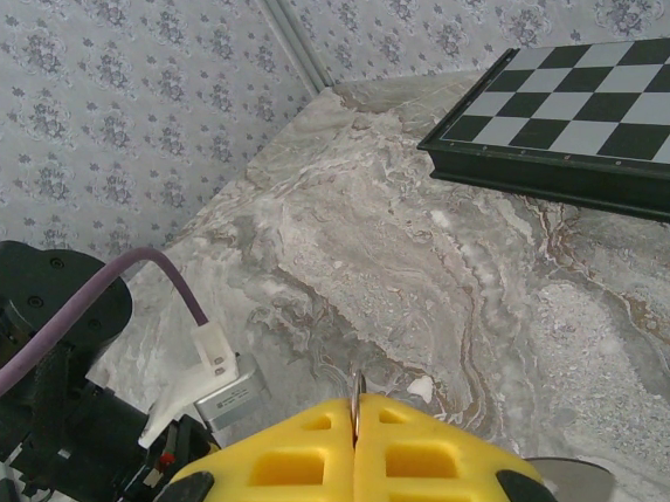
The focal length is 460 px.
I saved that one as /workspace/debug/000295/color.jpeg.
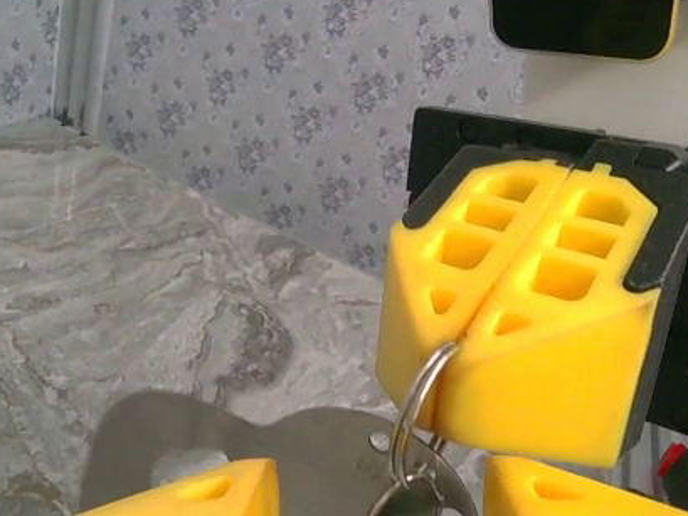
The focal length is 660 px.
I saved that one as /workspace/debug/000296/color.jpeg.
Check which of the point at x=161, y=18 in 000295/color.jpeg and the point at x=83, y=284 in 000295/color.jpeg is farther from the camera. The point at x=161, y=18 in 000295/color.jpeg.
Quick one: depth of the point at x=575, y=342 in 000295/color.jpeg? About 297 mm.
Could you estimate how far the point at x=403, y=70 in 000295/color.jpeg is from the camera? About 743 mm.
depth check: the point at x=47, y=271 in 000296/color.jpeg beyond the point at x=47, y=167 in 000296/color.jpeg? No.
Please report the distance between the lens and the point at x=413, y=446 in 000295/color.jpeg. About 72 mm.
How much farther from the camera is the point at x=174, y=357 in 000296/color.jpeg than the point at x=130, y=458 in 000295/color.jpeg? 263 mm.
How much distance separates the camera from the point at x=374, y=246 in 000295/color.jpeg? About 467 mm.
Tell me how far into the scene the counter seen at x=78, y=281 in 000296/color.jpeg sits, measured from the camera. About 566 mm.
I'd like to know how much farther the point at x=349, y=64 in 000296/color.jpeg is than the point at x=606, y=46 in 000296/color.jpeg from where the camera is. About 577 mm.
